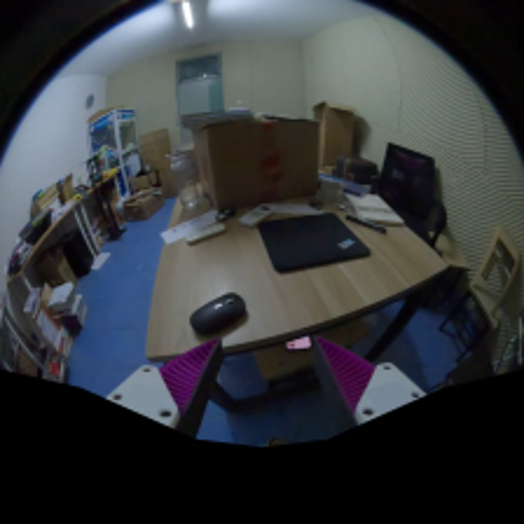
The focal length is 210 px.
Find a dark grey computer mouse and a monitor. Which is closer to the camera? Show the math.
Dark grey computer mouse: pixel (218, 309), depth ≈ 32.7 cm
Monitor: pixel (410, 185), depth ≈ 119.4 cm
Depths: 32.7 < 119.4
Closer to the camera: dark grey computer mouse
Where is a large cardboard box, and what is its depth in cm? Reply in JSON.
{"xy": [253, 160], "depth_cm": 61.1}
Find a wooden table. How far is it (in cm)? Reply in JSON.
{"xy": [352, 286], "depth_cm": 39.2}
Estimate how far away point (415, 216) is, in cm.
124.0
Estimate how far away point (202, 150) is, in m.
0.634
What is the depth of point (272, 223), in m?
0.592
